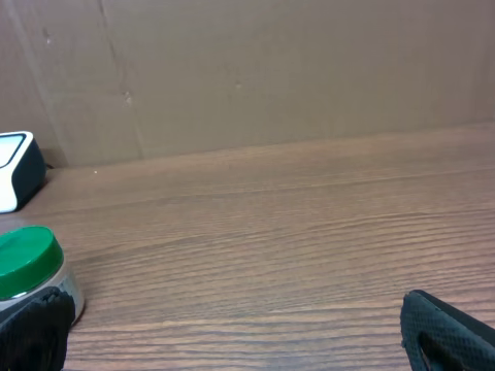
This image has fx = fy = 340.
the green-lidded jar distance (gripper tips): 24cm
